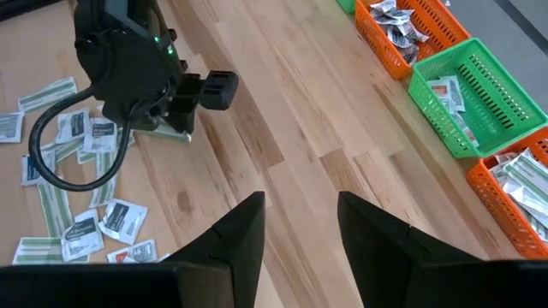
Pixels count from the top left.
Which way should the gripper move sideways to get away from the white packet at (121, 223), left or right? right
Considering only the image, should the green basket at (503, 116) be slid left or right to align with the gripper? left
